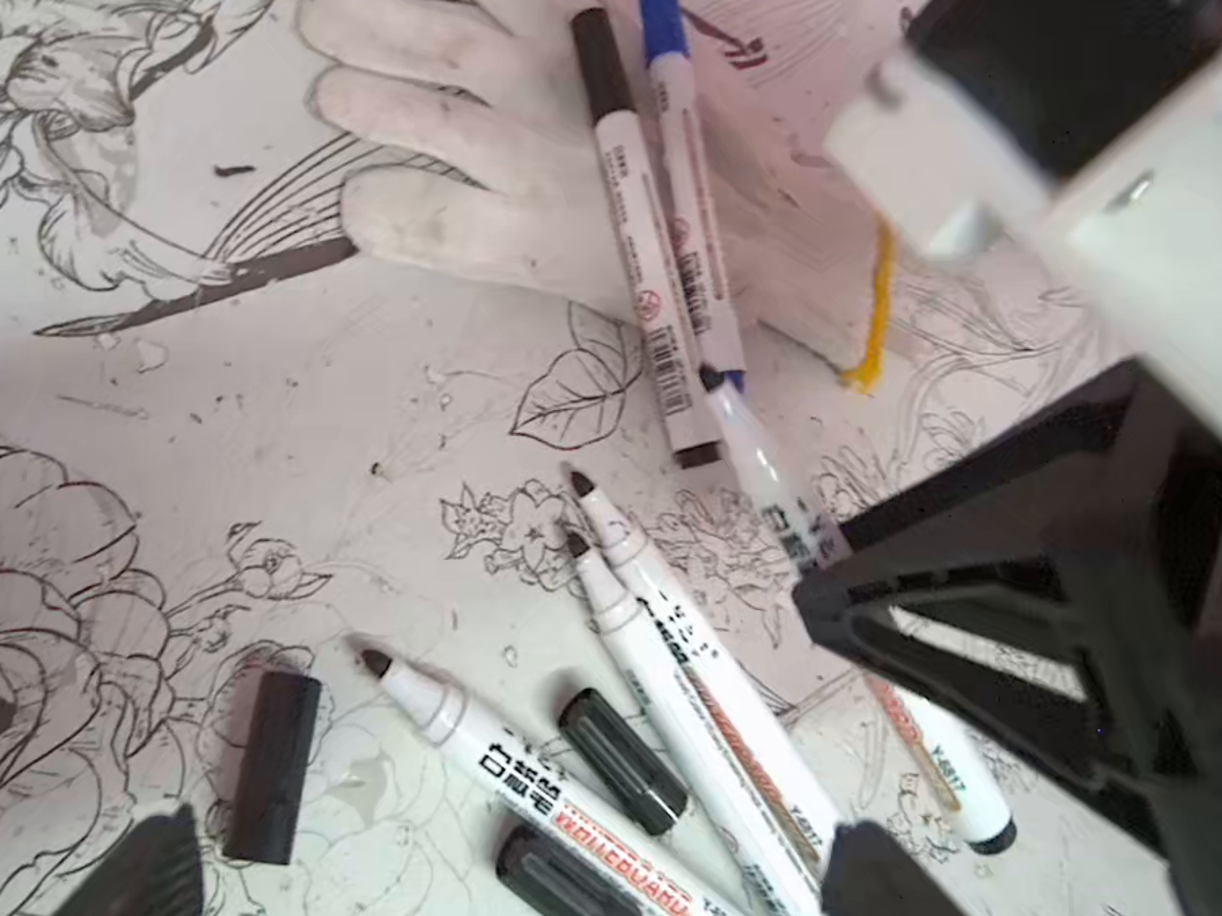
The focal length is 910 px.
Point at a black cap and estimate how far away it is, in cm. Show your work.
Position in the image: (620, 758)
Edge pixels: (567, 705), (676, 822)
Apparent size = √((676 − 567)² + (822 − 705)²) = 160 px
True size ≈ 3.8 cm
Depth = focal length × true size / apparent size = 910 × 3.8 / 160 = 21.6 cm
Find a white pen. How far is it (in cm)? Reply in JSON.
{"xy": [458, 724], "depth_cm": 20.6}
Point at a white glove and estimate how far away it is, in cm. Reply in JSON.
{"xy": [521, 227], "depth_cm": 26.7}
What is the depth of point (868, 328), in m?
0.313
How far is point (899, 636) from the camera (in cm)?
19.8
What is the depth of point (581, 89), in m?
0.298
